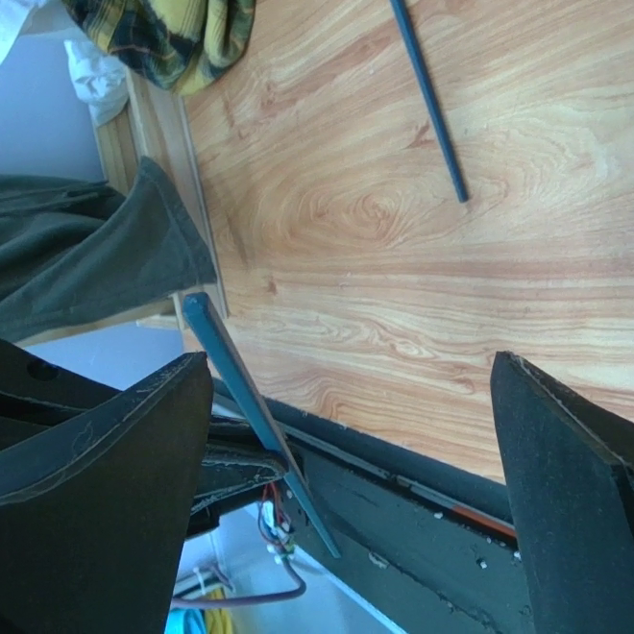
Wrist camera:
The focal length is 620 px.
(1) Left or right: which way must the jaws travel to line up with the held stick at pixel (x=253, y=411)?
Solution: left
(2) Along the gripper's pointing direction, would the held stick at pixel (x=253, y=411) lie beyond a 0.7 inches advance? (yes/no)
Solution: no
